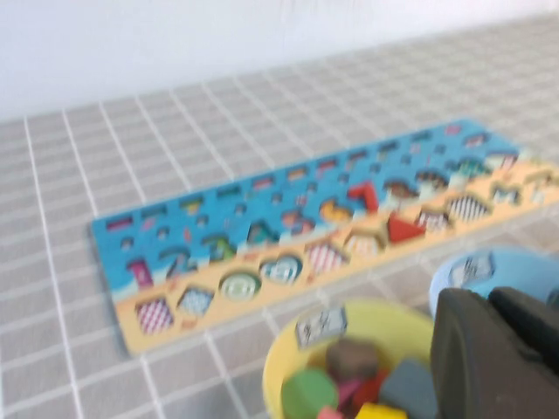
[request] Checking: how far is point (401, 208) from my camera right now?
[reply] 48.9cm, roughly.
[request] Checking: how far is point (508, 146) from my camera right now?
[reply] 56.6cm, roughly.
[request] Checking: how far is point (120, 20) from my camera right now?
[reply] 65.1cm, roughly.
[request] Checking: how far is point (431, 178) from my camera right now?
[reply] 52.6cm, roughly.
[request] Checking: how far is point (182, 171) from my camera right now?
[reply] 56.0cm, roughly.
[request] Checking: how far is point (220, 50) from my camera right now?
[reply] 72.3cm, roughly.
